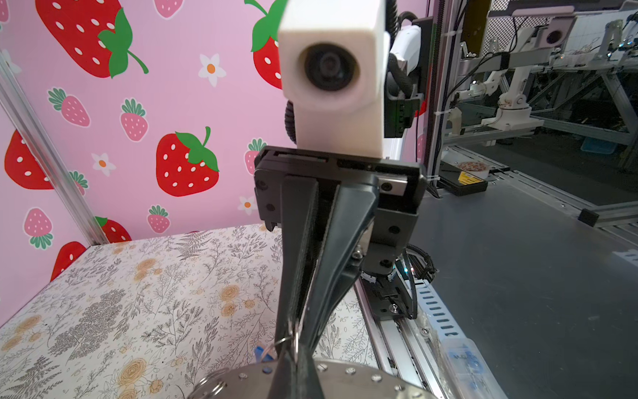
If I'm looking through this camera, how far away is the surface at <433, 384>? Tell me briefly.
0.309 meters.
In this picture, how far from the camera is the surface at <72, 264>? Tell me briefly.
Somewhere near 0.577 meters.
Compared with the surface at <230, 108>, is the surface at <468, 264> farther from the camera? Reply YES or NO.
NO
Estimate the distance from the camera to the surface at <139, 174>. Tell me briefly.
I'd estimate 0.646 meters.
Check whether the distance from the camera to the surface at <153, 236> exceeds 0.5 meters. Reply YES or NO.
YES
Please report the distance between the lens and the surface at <225, 211>. Tell me briefly.
That's 0.720 meters.
Can you measure the surface at <153, 236> to the surface at <72, 264>? Tell me briefly.
Somewhere around 0.201 meters.
The surface at <225, 211> is how far from the surface at <468, 264>? Tell me briefly.
roughly 0.620 meters
